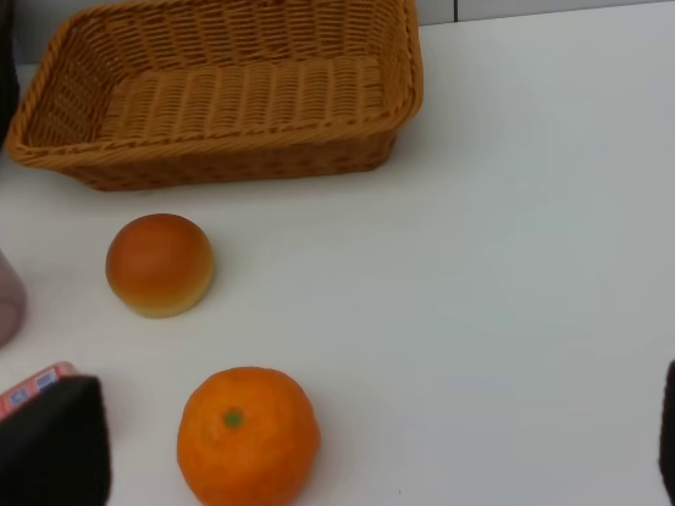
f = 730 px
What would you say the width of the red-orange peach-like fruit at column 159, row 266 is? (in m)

0.067 m

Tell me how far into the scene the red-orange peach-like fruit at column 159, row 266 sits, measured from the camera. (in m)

0.449 m

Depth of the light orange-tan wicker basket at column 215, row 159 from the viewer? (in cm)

51.9 cm

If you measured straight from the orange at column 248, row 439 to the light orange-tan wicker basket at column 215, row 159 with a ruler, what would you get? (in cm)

22.6 cm

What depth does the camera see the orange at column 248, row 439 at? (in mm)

355 mm

